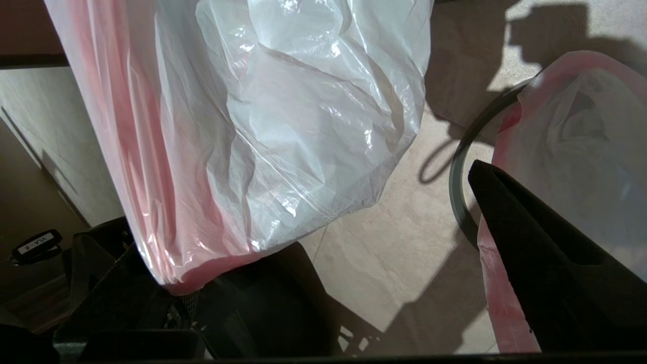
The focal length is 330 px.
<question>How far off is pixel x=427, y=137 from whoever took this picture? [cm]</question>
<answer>42.6</answer>
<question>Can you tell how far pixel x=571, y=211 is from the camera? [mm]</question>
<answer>349</answer>
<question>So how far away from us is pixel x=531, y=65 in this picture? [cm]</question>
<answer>35.1</answer>
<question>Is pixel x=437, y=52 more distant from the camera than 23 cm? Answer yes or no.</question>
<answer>yes</answer>
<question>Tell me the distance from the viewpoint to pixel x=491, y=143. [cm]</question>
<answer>38.9</answer>
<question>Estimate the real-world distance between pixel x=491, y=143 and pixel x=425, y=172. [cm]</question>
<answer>8.8</answer>
